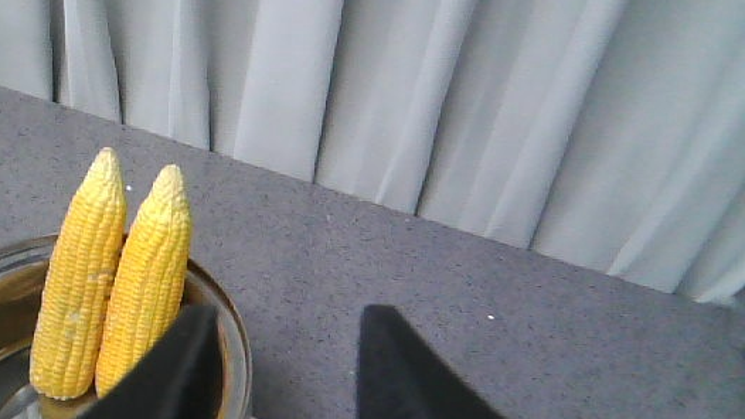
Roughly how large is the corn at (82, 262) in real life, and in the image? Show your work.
Actual size ≈ 17.9 cm
Endpoints: (54, 396), (107, 149)
Apparent size = √((107 - 54)² + (396 - 149)²) = 253 px
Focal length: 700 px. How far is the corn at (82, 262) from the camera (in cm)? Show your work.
Depth = focal length × actual size / apparent size = 700 × 17.9 / 253 = 49.5 cm
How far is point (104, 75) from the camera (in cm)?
80.7
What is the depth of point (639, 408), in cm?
61.3
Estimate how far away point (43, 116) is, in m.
0.836
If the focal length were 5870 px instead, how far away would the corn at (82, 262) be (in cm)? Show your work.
Depth = focal length × actual size / apparent size = 5870 × 17.9 / 253 = 415.3 cm
